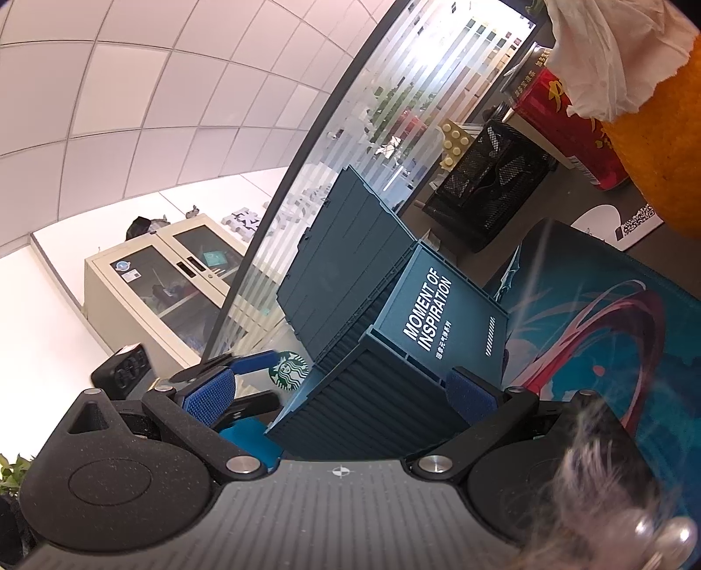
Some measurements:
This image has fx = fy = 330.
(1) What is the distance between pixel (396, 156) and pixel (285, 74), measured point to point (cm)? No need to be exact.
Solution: About 317 cm, straight-line.
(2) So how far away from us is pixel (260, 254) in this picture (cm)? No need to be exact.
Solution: Pixel (260, 254) sits about 72 cm away.
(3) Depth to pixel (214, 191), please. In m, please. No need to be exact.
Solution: Roughly 2.98 m from the viewpoint.
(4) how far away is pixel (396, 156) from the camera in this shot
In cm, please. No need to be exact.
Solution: Somewhere near 53 cm.
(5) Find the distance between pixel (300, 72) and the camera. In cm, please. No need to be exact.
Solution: It's 301 cm away.
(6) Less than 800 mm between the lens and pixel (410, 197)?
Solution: Yes
